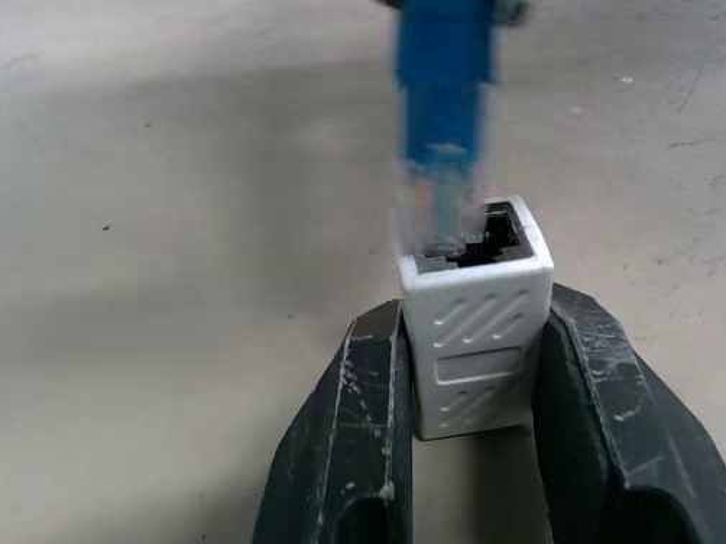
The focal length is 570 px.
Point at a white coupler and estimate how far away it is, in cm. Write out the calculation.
Position in the image: (476, 345)
Edges: (406, 327), (548, 307)
Apparent span = √((548 − 406)² + (327 − 307)²) = 143 px
Actual span ≈ 2.0 cm
Distance from the camera = focal length × actual span ÷ apparent span = 570 × 2.0 ÷ 143 = 8.0 cm
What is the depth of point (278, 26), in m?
0.196
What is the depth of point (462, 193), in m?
0.074
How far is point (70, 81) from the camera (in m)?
0.181
